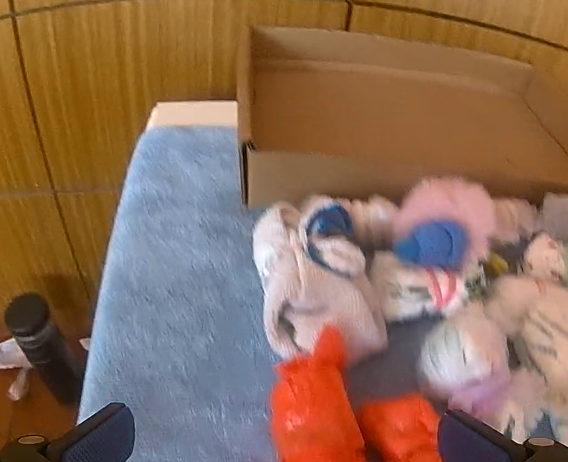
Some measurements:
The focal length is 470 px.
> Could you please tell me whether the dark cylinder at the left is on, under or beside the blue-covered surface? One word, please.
Beside
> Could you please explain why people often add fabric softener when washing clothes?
It helps make the fabric feel softer and reduces static cling.
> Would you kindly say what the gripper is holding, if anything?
Nothing at the moment
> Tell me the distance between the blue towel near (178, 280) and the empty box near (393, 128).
226 mm
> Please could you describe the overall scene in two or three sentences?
A surface covered in soft blue fabric holds an assortment of bundled, cloth-like items in white, pink, blue and bright red-orange. An open cardboard box sits behind them, and the wall at the back is panelled in wood.
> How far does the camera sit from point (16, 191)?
596 mm
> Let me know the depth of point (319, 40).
442 mm
